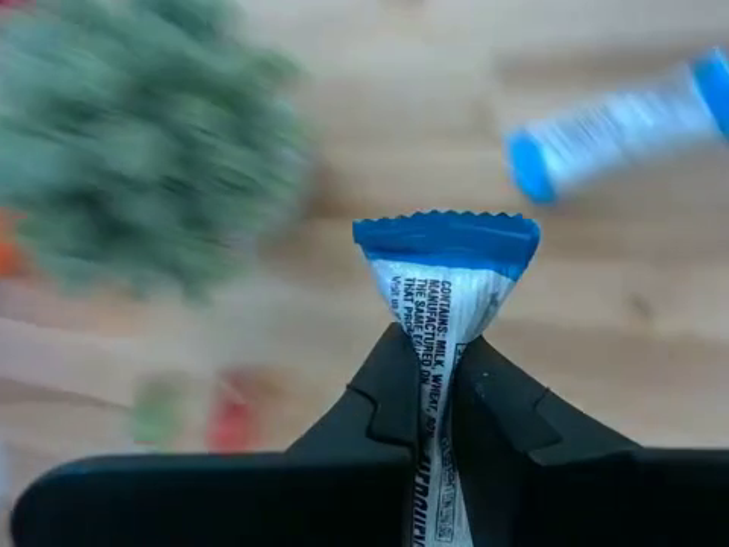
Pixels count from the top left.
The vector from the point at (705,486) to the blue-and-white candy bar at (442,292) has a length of 6 centimeters.
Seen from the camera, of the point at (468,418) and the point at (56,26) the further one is the point at (56,26).
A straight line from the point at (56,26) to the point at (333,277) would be 16 centimeters long.
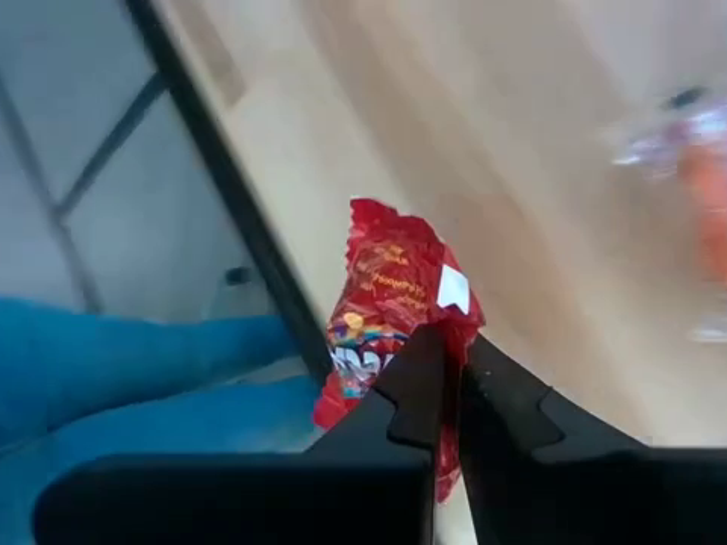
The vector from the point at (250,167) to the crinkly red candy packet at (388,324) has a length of 13 centimeters.
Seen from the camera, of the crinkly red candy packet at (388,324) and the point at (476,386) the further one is the crinkly red candy packet at (388,324).
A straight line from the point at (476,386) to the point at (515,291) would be 9 centimeters long.
